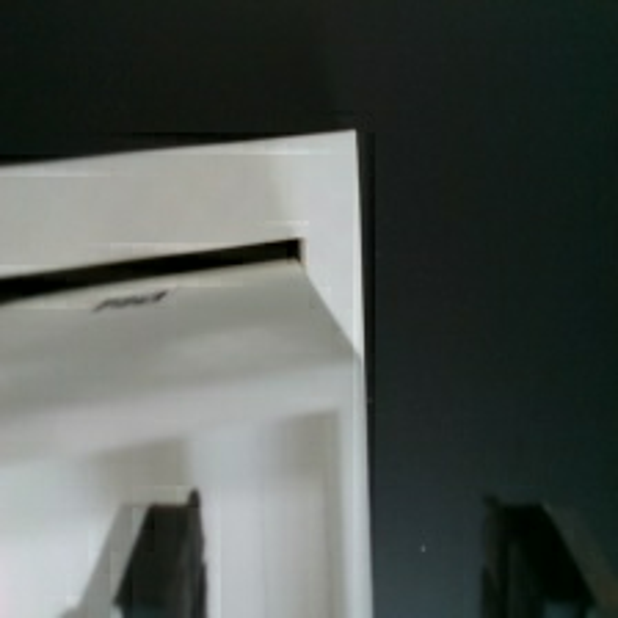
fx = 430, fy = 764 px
Q1. What's the spatial distance between the dark table @ (x=497, y=249) and the spot at (x=56, y=200)? Reply in plain English.
A1. 17.6 cm or so.

Q2. Roughly how much farther back than the spot at (x=56, y=200) is the spot at (x=531, y=235)? Reply in plain English.
A2. Looks like 5.2 cm.

Q3. Let me know the depth of the dark table @ (x=497, y=249). Reply in plain English.
A3. It's roughly 19.7 cm from the lens.

Q4. Depth to the spot at (x=144, y=144), please. Reply in plain English.
A4. Looks like 17.5 cm.

Q5. What's the distance from my viewpoint to the spot at (x=467, y=230)? Reply in plain English.
A5. The depth is 19.4 cm.

Q6. Tell me how far into the scene the spot at (x=401, y=464) sits, measured from the camera. Reply in plain English.
A6. 19.8 cm.

Q7. If I'm looking through this camera, how far away is the spot at (x=489, y=299)? Reply in plain English.
A7. Looks like 19.8 cm.

Q8. If you measured straight from the spot at (x=467, y=230) to the spot at (x=365, y=84) with a ruler, what would you get? Reply in plain English.
A8. approx 5.9 cm

